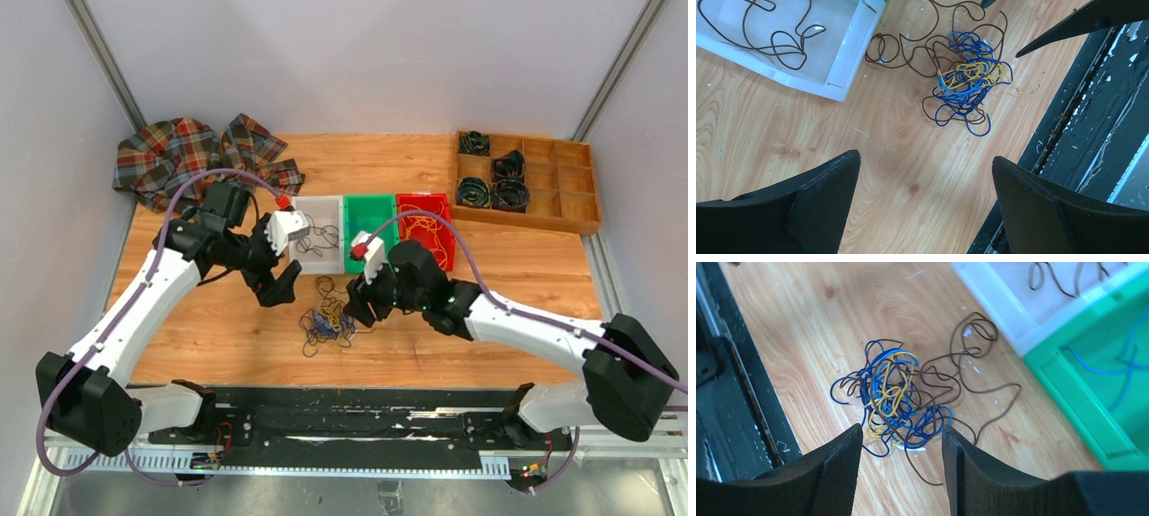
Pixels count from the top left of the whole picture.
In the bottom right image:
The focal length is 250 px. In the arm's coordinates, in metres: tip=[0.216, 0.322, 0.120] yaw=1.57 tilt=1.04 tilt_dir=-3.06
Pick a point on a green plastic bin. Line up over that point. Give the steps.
Green plastic bin: at (1068, 405)
Where the gripper would land: (921, 434)
Gap right in the picture ≈ 0.128 m
Gap up in the picture ≈ 0.022 m
Picture right, in the arm's axes = (cos(yaw), sin(yaw)) = (cos(1.57), sin(1.57)) = (0.001, 1.000)
Picture up, in the arm's axes = (-sin(yaw), cos(yaw)) = (-1.000, 0.001)
Move = gap right * picture right + gap up * picture up = 0.128 * (0.001, 1.000) + 0.022 * (-1.000, 0.001) = (-0.022, 0.128) m
Target = tip + move = (0.216, 0.322) + (-0.022, 0.128) = (0.194, 0.450) m
Length of the move = sqrt((-0.022)^2 + 0.128^2) = 0.130 m
Lined up already (within 0.02 m)? 0.130 >= 0.02, so no
